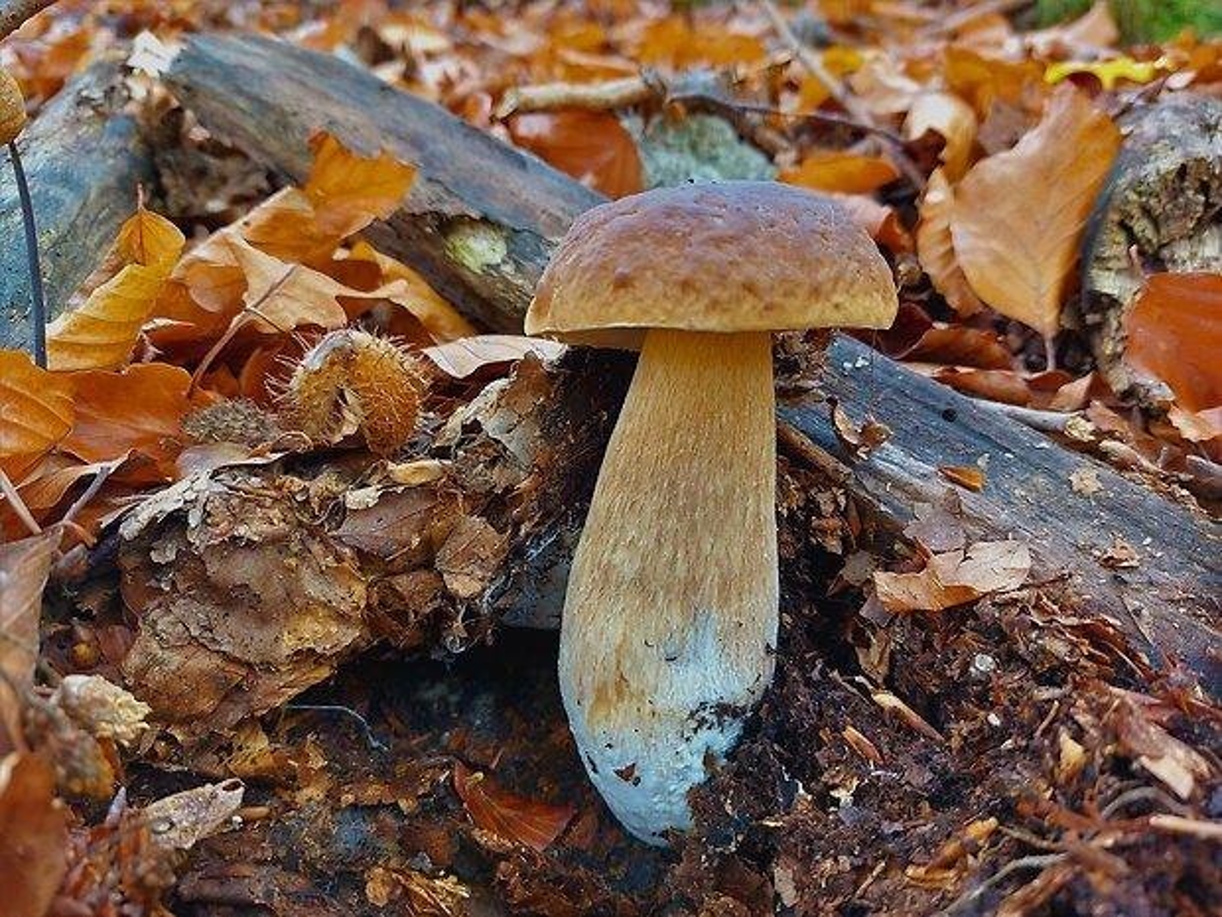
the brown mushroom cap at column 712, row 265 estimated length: 5.7 cm
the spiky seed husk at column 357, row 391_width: 2.7 cm
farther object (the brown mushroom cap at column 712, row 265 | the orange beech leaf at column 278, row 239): the orange beech leaf
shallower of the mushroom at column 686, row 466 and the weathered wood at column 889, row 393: the mushroom
